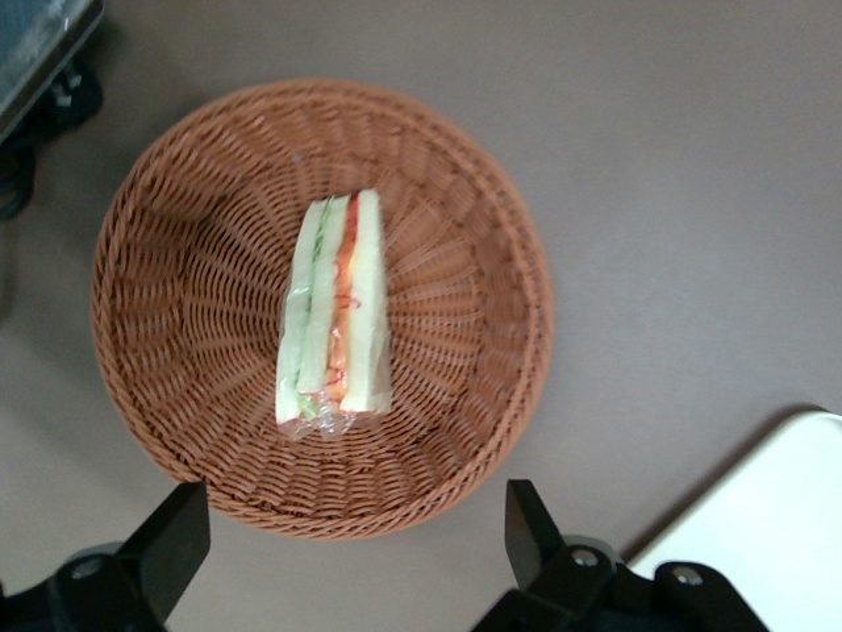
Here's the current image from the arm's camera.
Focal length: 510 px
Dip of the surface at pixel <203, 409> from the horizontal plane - 57 degrees
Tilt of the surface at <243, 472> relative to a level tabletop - 61 degrees
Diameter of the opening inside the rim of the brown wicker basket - 27 cm
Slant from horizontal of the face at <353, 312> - 43 degrees
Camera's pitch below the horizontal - 80 degrees
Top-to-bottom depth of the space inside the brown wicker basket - 5 cm
